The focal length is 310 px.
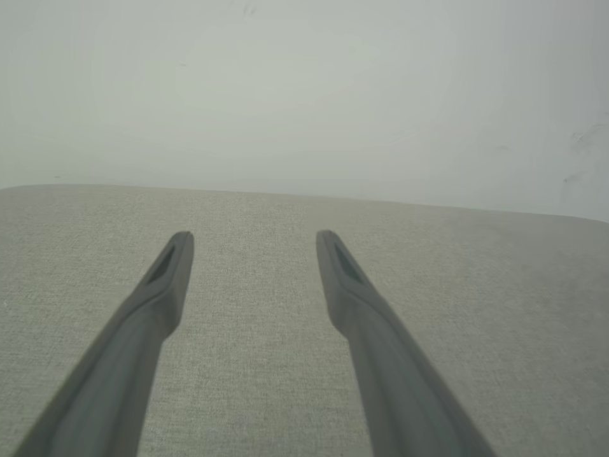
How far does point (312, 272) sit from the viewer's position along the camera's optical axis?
31.9cm

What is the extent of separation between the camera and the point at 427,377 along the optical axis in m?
0.06

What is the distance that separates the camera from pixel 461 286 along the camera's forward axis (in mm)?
338

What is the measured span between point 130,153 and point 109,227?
304 millimetres

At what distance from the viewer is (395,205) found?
51.1 cm

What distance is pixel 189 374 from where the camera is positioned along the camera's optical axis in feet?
0.68

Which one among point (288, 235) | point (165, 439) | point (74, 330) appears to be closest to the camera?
point (165, 439)

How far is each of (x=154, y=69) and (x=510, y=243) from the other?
2.010 feet

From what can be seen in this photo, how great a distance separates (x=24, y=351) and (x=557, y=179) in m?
0.96

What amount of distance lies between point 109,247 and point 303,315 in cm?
21.3

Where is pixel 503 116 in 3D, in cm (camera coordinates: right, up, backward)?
(39.5, 22.4, -65.6)

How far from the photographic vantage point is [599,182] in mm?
769

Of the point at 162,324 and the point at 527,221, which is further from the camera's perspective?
the point at 527,221

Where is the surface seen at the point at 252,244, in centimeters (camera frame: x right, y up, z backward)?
(-5.8, -1.6, -34.8)

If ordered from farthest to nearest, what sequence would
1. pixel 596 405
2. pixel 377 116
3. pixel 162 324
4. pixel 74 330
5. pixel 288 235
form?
1. pixel 377 116
2. pixel 288 235
3. pixel 596 405
4. pixel 74 330
5. pixel 162 324

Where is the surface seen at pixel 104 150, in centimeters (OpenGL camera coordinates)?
(-39.2, 15.4, -56.5)

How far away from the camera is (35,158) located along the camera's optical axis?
55.3 centimetres

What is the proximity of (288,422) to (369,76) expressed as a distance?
565 mm

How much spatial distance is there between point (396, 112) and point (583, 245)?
14.11 inches

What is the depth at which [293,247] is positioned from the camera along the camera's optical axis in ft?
1.16

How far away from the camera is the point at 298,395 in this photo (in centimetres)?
21.1

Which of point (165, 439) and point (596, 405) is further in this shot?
point (596, 405)

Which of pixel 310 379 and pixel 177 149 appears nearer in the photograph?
pixel 310 379
